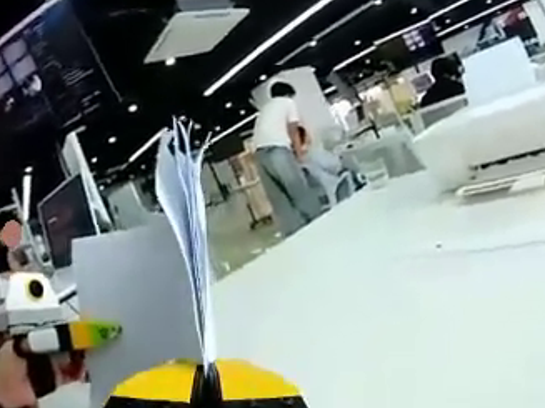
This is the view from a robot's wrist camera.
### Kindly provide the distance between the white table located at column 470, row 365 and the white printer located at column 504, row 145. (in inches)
21.9 inches

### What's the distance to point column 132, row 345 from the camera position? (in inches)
10.6 inches

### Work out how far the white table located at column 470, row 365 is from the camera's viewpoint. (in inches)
9.8 inches

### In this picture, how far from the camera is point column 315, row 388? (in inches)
12.4 inches

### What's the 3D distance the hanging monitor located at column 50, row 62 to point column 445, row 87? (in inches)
92.5 inches

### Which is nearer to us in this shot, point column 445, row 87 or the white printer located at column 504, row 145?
The white printer located at column 504, row 145

